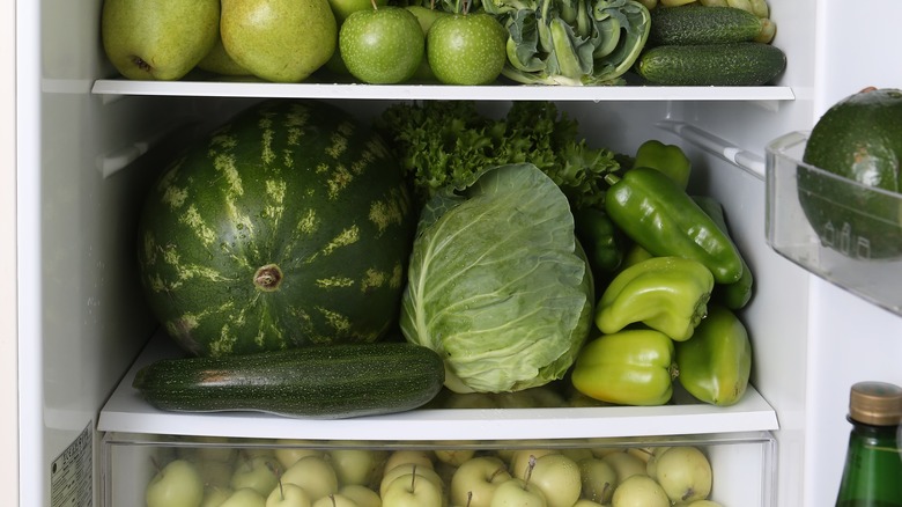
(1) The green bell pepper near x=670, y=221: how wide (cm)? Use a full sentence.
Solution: Edge to edge, the green bell pepper near x=670, y=221 spans 5.6cm.
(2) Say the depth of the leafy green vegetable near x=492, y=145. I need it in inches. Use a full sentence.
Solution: The camera is separated from the leafy green vegetable near x=492, y=145 by 48.7in.
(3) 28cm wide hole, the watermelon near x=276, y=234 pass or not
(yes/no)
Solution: yes
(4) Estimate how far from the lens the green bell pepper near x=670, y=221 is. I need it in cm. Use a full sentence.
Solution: The green bell pepper near x=670, y=221 lies at roughly 119.8cm from the camera.
